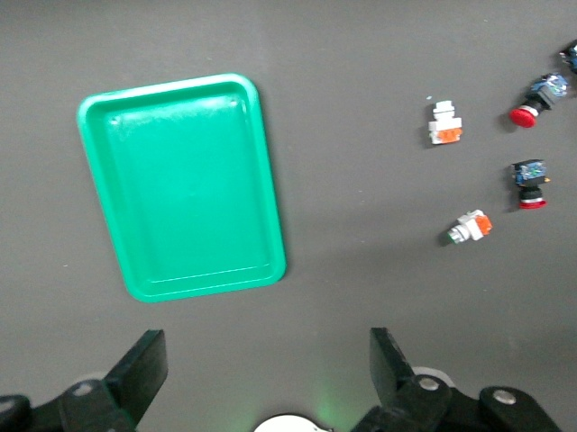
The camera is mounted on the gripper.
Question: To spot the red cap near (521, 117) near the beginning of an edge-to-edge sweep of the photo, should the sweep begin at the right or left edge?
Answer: right

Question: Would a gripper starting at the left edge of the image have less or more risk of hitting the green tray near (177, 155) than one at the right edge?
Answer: more

